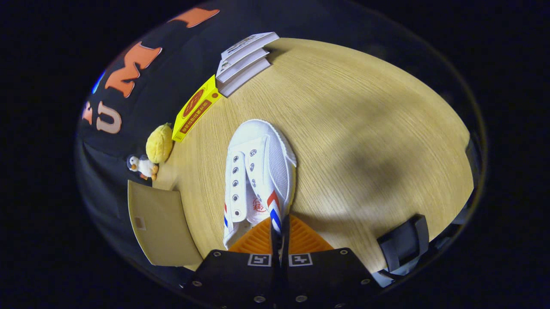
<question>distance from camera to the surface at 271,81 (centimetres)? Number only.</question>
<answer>26.2</answer>
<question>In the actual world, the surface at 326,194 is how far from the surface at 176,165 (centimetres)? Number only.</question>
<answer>45.6</answer>
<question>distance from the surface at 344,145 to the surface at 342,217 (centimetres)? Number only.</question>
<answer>9.1</answer>
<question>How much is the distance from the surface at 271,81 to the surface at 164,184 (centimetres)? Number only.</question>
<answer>55.5</answer>
